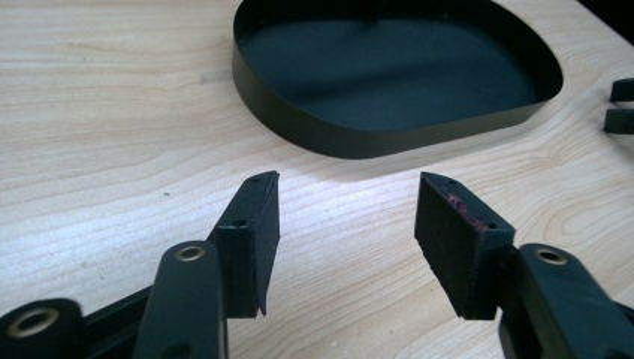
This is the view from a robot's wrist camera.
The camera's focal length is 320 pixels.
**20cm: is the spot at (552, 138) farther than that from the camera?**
yes

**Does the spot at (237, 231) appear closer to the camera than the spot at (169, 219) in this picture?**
yes

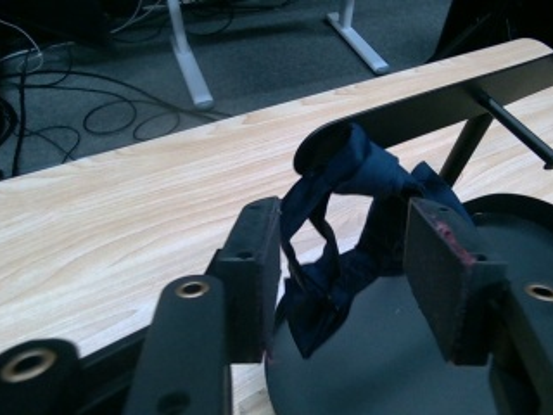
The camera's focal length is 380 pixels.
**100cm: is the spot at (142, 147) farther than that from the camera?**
no

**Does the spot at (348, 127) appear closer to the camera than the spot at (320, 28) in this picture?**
yes

